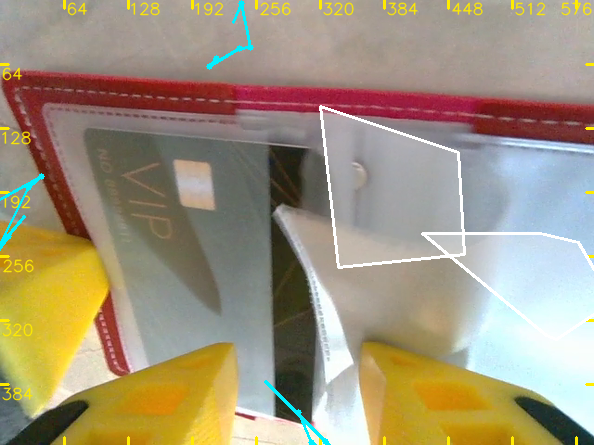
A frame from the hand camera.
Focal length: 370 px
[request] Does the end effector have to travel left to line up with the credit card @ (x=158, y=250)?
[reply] Yes.
